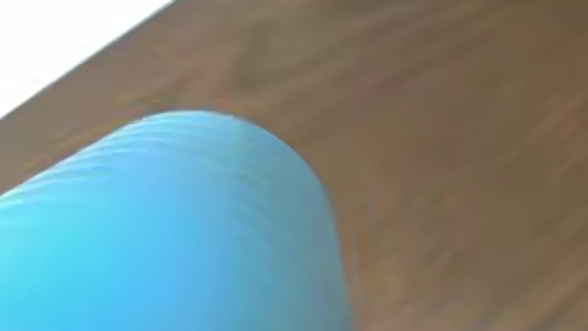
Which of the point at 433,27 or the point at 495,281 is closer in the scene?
the point at 495,281

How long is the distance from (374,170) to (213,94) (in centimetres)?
14.1

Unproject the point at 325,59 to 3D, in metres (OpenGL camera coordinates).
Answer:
(0.024, 0.075, -0.433)

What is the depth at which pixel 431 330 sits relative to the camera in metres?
0.373

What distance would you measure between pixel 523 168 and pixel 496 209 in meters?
0.030

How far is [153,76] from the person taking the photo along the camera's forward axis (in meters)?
0.491

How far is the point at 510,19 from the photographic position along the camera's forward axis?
385mm

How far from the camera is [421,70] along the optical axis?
40.4cm

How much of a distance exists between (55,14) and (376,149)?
247mm

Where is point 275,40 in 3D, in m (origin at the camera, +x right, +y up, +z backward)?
(-0.013, 0.092, -0.452)

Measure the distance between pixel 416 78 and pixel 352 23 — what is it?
6.4cm

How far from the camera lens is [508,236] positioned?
1.194 feet

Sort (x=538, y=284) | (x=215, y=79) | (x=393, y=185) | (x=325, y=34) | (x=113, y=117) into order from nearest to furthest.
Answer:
1. (x=538, y=284)
2. (x=393, y=185)
3. (x=325, y=34)
4. (x=215, y=79)
5. (x=113, y=117)

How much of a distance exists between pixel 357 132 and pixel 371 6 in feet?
0.298

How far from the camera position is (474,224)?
0.373 m

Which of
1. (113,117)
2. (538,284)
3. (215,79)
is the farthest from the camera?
(113,117)

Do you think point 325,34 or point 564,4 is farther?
point 325,34

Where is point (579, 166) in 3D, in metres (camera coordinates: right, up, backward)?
(0.172, -0.001, -0.353)

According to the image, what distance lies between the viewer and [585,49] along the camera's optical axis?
14.28 inches

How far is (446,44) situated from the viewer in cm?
39.9

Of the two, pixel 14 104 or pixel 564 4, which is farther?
pixel 14 104

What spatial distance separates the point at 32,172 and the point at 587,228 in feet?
1.406

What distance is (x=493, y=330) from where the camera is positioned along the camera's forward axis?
0.359m
